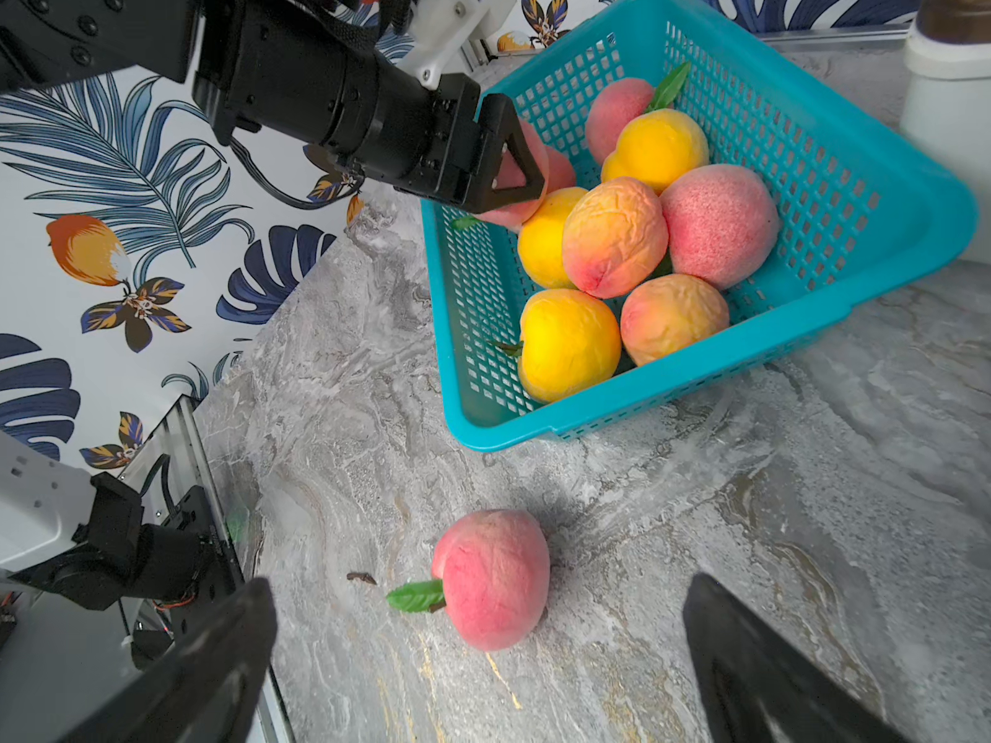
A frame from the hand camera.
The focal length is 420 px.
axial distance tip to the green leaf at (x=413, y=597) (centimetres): 10
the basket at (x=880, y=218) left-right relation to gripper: right
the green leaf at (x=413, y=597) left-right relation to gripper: left
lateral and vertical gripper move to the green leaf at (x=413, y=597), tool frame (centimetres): 4 to the left, then 14 down
